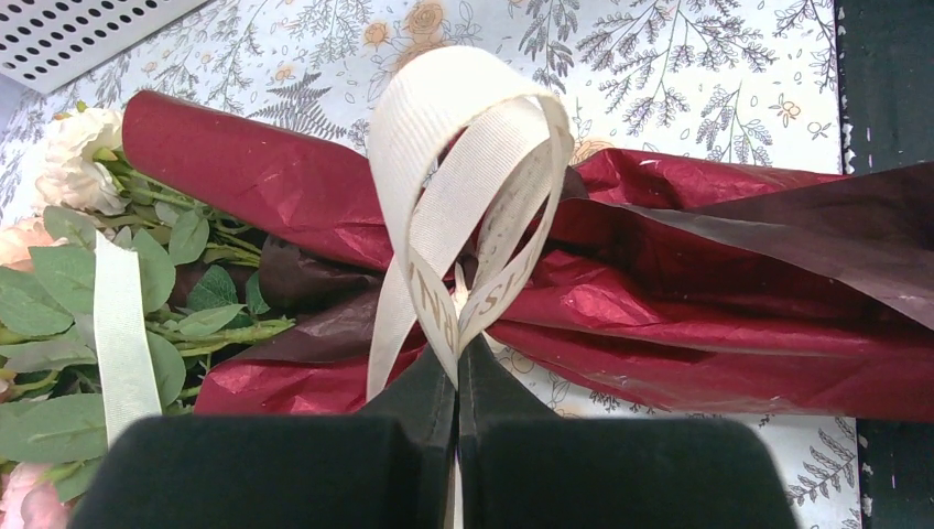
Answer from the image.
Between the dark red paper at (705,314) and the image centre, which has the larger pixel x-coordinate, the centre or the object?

the object

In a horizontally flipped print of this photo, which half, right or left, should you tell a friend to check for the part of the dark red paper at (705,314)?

left

